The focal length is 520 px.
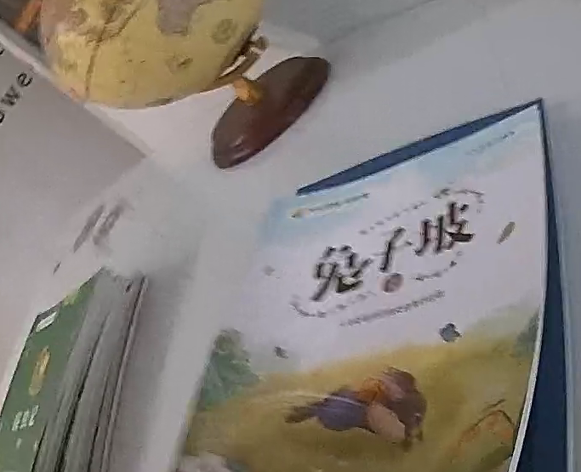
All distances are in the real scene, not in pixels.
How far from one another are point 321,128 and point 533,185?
221 mm

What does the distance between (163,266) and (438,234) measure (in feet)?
0.997

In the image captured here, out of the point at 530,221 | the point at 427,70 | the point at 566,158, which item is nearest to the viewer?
the point at 530,221

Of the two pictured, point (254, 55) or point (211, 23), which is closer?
point (211, 23)

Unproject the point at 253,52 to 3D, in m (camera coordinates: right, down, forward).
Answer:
(-0.040, -0.163, 0.443)

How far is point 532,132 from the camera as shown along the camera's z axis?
22.7cm

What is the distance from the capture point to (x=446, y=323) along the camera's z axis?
17.2 centimetres

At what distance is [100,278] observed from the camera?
0.413 m

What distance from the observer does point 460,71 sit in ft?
1.069

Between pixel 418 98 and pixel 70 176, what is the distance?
1.759 meters

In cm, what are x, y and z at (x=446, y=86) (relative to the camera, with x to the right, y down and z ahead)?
(9.3, -10.2, 32.4)

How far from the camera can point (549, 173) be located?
21.0cm

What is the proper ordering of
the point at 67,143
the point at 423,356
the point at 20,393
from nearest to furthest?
the point at 423,356
the point at 20,393
the point at 67,143

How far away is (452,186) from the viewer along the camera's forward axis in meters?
0.229

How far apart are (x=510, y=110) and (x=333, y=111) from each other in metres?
0.175

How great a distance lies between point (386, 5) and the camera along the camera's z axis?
47.6cm

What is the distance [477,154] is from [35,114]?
191.6cm

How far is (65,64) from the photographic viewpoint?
14.84 inches

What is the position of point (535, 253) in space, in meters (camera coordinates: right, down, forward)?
(0.089, 0.003, 0.179)

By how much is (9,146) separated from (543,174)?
188.7cm

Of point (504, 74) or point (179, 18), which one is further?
point (179, 18)

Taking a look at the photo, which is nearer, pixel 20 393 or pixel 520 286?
pixel 520 286

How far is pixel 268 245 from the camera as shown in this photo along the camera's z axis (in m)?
0.304
